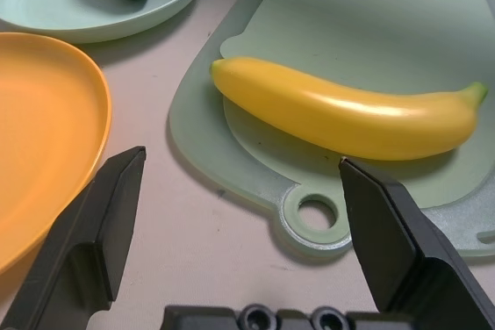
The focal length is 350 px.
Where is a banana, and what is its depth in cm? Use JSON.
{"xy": [345, 105], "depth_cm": 17.3}
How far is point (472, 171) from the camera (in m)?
0.179
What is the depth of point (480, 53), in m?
0.238
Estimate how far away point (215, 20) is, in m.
0.290
